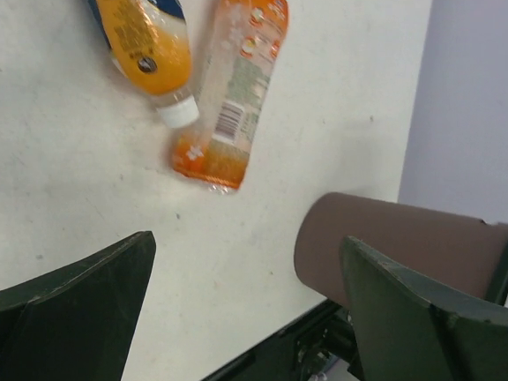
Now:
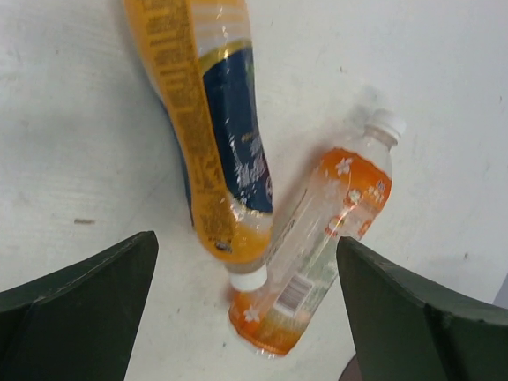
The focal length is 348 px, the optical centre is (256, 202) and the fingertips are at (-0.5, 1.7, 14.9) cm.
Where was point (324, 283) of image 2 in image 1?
[253, 108]
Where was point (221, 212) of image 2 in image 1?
[134, 15]
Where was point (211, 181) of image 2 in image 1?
out of view
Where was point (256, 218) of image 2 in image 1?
[171, 24]
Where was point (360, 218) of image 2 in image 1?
[268, 37]
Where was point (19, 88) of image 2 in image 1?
out of view
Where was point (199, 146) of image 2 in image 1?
out of view
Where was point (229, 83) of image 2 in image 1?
out of view
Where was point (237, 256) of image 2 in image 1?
[163, 73]
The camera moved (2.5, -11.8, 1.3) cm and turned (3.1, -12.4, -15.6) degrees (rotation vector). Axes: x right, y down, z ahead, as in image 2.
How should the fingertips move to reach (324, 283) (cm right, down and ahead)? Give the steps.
Match in image 1: (253, 108)
Lens distortion: small
Corrected for the turn = (253, 108) rotated by (-3.1, 12.4, 15.6) degrees = (352, 138)
Disparity in y = 138 - 283 = -145 px
Pixels from centre = 138 - 202 = -64 px
Depth = (focal length · move down - pixels from centre · move ahead) / disparity = (348 · (-11.8) - (-64) · 1.3) / (-145) = (-4106.4 - (-83.2)) / (-145) = -4023.2 / (-145) = 27.7 cm
Right of the camera = (x - centre x) · depth / focal length = (324 - 256) · 27.7 / 348 = 5.4 cm
Down from the camera = (y - centre y) · depth / focal length = (283 - 202) · 27.7 / 348 = 6.4 cm
From the fingertips = (right, down, depth) - fingertips = (5.4, 6.4, 27.7) - (-0.5, 1.7, 14.9) = (5.9, 4.7, 12.8) cm
If I closed now, would that point be between the fingertips? no
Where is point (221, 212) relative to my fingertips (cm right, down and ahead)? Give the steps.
Match in image 1: (134, 15)
Lens distortion: small
Corrected for the turn = (134, 15) rotated by (-3.1, 12.4, 15.6) degrees = (263, 30)
Disparity in y = 30 - 212 = -182 px
Pixels from centre = 30 - 202 = -172 px
Depth = (focal length · move down - pixels from centre · move ahead) / disparity = (348 · (-11.8) - (-172) · 1.3) / (-182) = (-4106.4 - (-223.6)) / (-182) = -3882.8 / (-182) = 21.3 cm
Right of the camera = (x - centre x) · depth / focal length = (221 - 256) · 21.3 / 348 = -2.1 cm
Down from the camera = (y - centre y) · depth / focal length = (212 - 202) · 21.3 / 348 = 0.6 cm
From the fingertips = (right, down, depth) - fingertips = (-2.1, 0.6, 21.3) - (-0.5, 1.7, 14.9) = (-1.6, -1.1, 6.4) cm
If I closed now, would that point be between the fingertips? no
